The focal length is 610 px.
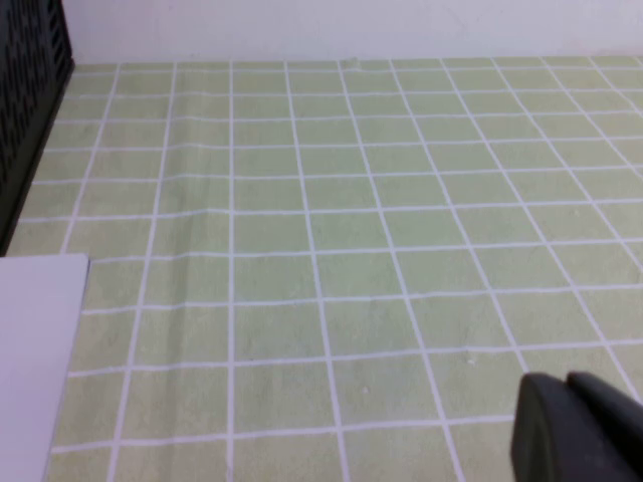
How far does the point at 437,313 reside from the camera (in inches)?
12.90

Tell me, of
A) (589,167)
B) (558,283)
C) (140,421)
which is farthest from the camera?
(589,167)

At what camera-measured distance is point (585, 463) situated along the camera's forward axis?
8.1 centimetres

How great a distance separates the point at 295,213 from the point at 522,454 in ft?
0.935

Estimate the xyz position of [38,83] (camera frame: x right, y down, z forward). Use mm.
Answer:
(-187, -112, 418)

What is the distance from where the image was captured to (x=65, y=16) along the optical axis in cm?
48.7

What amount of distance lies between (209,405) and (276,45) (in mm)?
355

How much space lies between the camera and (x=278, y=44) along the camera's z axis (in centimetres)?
53.0

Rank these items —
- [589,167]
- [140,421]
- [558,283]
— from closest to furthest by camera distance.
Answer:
[140,421], [558,283], [589,167]

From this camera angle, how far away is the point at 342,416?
27.8 cm

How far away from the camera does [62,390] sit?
0.276 meters

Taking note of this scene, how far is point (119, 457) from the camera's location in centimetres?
25.6

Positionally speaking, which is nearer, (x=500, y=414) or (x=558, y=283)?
(x=500, y=414)

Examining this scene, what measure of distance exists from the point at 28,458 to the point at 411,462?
0.160 m

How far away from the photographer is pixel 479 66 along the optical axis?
0.551 meters

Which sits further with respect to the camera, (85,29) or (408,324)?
(85,29)

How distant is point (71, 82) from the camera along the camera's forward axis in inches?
19.25

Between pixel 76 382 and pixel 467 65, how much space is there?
0.431 metres

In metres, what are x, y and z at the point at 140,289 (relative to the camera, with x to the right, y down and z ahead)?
(-0.093, 0.022, 0.326)

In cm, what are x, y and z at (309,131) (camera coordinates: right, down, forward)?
(-0.3, -8.8, 45.6)

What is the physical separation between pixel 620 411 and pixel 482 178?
1.130 ft

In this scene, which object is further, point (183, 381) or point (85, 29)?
point (85, 29)

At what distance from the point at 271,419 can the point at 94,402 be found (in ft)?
0.260
